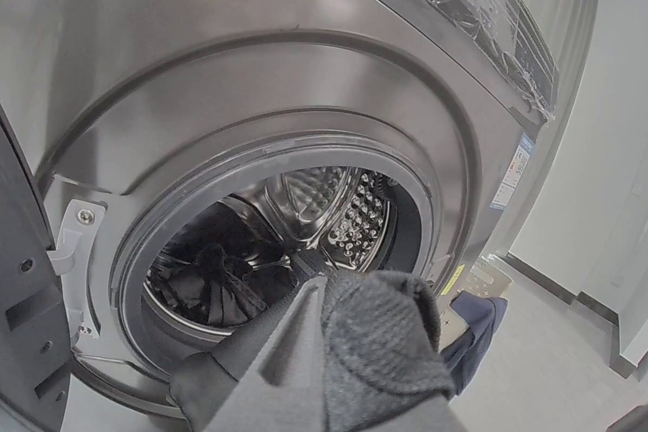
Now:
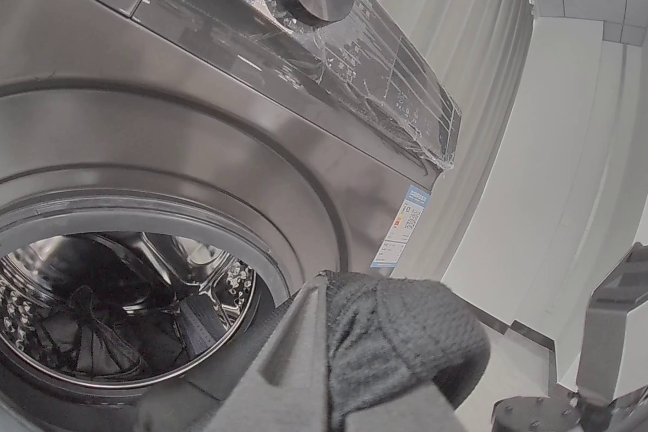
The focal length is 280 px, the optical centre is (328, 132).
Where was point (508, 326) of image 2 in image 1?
[575, 296]
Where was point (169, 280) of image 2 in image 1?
[281, 237]
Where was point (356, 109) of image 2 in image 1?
[494, 62]
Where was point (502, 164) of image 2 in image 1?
[574, 128]
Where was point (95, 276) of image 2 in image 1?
[221, 234]
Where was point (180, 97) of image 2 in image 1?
[385, 50]
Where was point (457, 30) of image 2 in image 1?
out of view
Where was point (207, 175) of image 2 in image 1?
[392, 117]
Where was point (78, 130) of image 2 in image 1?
[302, 79]
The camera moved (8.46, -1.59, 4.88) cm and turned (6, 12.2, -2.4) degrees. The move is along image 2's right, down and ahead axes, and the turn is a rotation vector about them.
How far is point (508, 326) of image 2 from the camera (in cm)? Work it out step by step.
In image 1: (575, 296)
Lens distortion: too large to triangulate
Estimated depth ≈ 170.2 cm
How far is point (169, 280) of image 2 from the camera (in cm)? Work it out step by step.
In image 1: (281, 237)
Lens distortion: too large to triangulate
Estimated depth ≈ 46.1 cm
